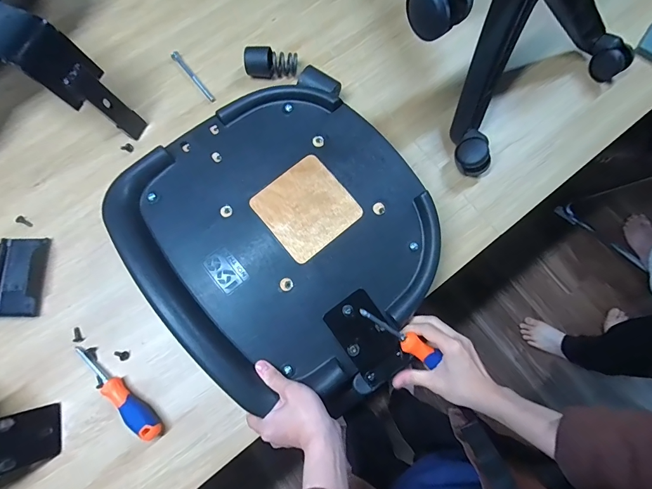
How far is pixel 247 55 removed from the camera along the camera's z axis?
0.62 m

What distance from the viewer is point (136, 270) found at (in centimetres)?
47.0

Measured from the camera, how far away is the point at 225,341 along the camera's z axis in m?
0.48

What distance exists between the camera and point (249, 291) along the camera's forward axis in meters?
0.50

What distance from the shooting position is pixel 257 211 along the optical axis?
52.4 cm

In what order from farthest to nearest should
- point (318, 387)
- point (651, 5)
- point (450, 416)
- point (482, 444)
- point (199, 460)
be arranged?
point (651, 5), point (450, 416), point (199, 460), point (318, 387), point (482, 444)

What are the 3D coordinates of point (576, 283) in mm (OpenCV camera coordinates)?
(979, 153, 1393)

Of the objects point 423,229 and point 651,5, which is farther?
point 651,5

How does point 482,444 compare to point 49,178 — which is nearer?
point 482,444

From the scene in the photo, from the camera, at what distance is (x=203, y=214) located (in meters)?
0.52

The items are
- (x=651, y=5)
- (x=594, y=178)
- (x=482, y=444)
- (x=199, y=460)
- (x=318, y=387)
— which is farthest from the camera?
(x=594, y=178)

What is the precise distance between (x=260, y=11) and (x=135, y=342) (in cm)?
65.8

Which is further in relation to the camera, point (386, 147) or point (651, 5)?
point (651, 5)

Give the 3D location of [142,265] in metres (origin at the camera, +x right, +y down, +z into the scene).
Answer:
(-0.246, 0.028, 0.476)

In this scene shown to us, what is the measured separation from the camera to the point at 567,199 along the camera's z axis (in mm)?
1403

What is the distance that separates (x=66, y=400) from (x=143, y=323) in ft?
0.51

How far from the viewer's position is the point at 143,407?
53.3 centimetres

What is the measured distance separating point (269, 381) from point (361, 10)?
2.240 ft

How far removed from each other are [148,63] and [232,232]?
1.332 feet

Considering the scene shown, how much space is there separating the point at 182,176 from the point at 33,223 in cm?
28.7

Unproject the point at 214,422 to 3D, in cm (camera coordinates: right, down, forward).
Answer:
(-17.1, 27.4, 54.7)

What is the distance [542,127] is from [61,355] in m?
0.90

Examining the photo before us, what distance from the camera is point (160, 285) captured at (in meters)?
0.47
